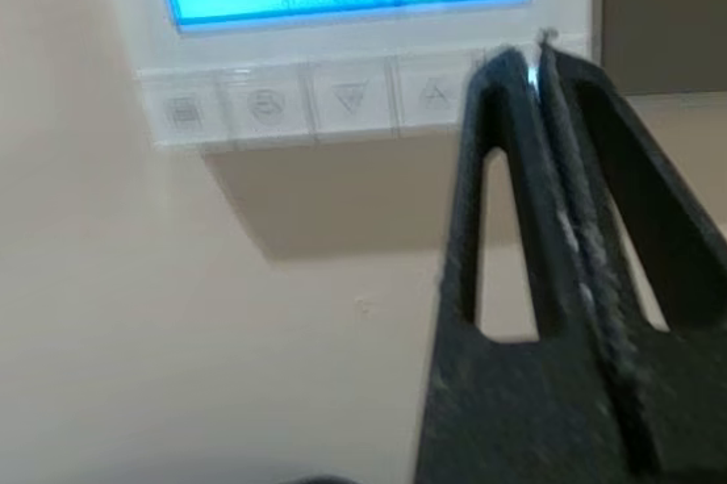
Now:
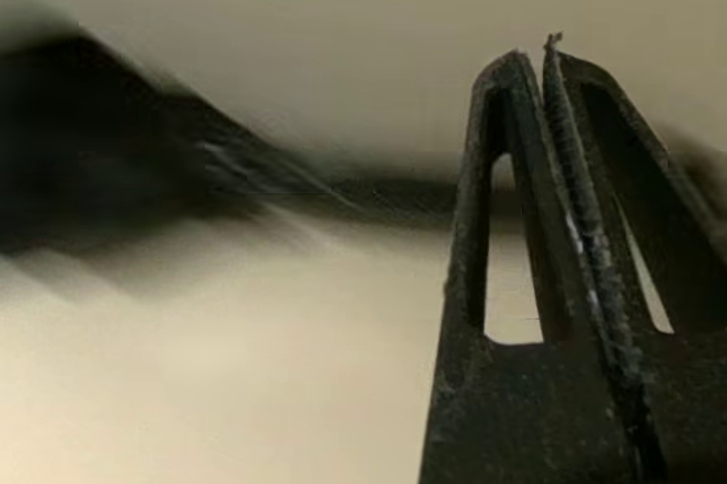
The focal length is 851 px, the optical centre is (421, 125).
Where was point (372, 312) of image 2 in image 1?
out of view
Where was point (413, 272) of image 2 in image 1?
out of view
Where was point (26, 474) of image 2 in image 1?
out of view
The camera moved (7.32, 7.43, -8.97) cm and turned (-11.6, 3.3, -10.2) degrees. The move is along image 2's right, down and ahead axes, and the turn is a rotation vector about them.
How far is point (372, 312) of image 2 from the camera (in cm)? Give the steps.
In image 1: out of view, so can't triangulate
Depth by eye: about 38.5 cm
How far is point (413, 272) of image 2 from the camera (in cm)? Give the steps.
In image 1: out of view, so can't triangulate
Depth by eye: about 40.7 cm
